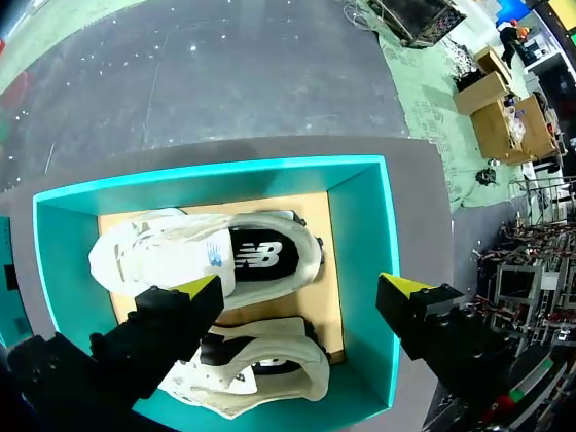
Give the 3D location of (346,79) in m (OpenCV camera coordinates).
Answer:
(0.374, -0.890, 1.192)

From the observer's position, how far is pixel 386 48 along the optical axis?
128.2 cm

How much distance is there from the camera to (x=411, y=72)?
1.31 m

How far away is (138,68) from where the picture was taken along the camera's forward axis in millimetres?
942

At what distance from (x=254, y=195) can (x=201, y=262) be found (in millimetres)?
102

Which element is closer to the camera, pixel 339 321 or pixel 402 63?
pixel 339 321

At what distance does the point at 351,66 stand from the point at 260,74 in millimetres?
645

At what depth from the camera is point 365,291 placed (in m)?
0.23

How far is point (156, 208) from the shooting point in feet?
0.81

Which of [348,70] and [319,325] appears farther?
[348,70]

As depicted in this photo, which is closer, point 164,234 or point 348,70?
point 164,234

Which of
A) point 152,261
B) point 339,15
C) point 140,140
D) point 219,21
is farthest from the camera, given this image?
point 339,15

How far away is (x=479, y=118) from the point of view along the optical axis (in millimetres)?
1315

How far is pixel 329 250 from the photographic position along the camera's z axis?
30.0cm

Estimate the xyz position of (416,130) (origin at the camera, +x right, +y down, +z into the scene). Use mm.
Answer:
(906, -598, 1268)

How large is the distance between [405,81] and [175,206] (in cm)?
180.3

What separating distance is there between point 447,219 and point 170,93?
4.619ft

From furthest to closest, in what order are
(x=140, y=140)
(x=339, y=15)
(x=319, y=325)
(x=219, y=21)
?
(x=339, y=15) → (x=219, y=21) → (x=140, y=140) → (x=319, y=325)

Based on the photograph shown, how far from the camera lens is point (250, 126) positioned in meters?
1.08

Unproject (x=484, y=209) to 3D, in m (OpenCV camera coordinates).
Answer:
(1.797, -0.017, 1.393)

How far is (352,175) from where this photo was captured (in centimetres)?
21.8

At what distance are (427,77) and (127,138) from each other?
233.2 centimetres

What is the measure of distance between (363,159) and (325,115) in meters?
1.13
